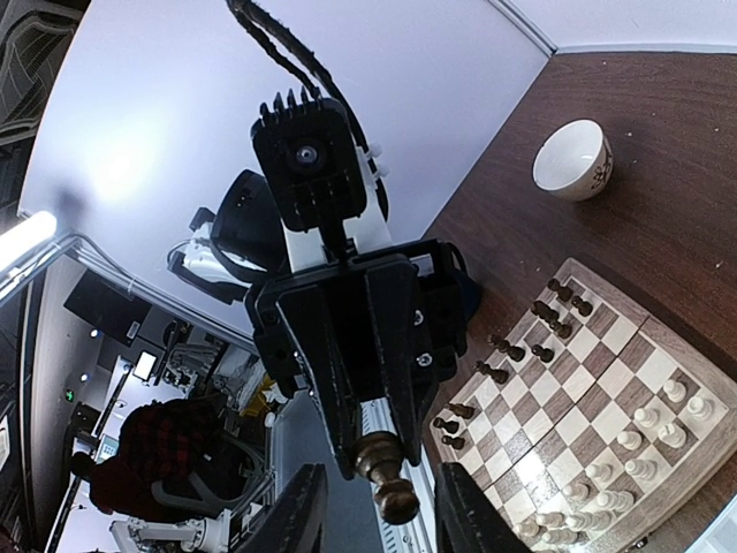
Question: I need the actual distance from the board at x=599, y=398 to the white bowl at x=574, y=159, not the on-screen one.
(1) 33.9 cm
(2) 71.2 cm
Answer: 1

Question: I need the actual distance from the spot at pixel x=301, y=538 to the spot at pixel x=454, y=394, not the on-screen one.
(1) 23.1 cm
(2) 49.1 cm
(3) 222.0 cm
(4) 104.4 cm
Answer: 2

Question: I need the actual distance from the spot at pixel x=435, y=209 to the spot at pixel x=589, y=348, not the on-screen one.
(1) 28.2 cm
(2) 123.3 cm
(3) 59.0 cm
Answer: 3

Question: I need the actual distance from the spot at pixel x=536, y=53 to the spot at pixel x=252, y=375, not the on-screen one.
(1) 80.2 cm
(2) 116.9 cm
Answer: 2

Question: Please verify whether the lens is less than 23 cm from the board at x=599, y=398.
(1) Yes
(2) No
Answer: 2

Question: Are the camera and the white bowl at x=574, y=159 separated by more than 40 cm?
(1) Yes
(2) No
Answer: 1

